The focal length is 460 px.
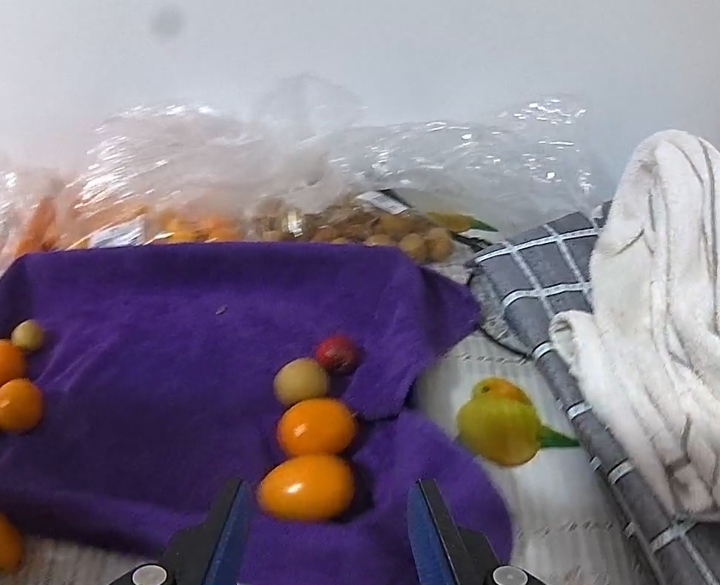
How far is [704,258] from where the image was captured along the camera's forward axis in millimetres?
199

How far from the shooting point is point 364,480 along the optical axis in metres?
0.205

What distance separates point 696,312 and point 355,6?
0.334 meters

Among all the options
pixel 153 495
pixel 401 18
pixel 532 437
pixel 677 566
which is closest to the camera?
pixel 677 566

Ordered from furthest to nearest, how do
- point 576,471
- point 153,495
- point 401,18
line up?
point 401,18 → point 576,471 → point 153,495

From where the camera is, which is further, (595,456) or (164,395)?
(164,395)

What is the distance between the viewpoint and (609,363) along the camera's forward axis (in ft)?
0.715

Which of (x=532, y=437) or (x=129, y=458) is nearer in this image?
(x=129, y=458)

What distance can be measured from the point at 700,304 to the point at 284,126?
12.13 inches

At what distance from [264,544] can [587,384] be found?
180 mm

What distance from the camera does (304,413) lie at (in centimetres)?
21.1

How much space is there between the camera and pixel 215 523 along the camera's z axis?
3.31 inches

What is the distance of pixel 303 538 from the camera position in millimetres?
155

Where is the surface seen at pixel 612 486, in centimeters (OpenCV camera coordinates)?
(13.2, 9.2, 19.1)

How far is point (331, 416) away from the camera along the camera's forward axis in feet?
0.691

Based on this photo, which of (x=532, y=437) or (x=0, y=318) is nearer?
(x=532, y=437)

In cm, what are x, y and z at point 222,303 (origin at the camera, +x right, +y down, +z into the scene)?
(-9.7, 0.6, 31.3)

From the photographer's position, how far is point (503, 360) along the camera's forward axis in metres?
0.287

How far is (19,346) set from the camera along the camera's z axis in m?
0.254

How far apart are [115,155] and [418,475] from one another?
358 millimetres

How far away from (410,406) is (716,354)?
6.42 inches

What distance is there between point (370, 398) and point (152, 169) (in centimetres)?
27.5

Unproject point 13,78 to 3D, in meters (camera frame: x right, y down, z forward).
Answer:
(-0.350, -0.249, 0.339)
